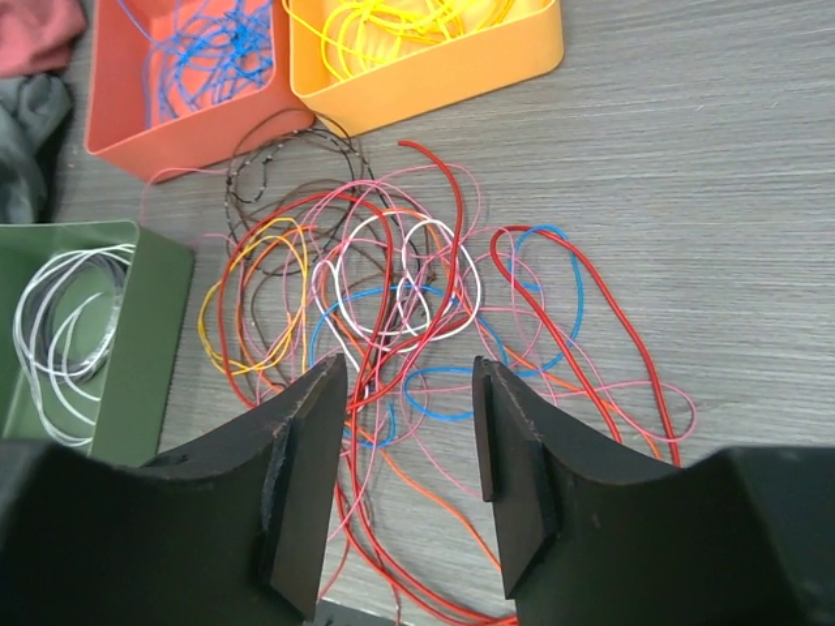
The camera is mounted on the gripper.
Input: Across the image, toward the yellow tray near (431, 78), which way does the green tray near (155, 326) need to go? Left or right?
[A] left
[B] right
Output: [B]
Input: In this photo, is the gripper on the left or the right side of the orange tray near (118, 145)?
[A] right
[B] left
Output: [A]
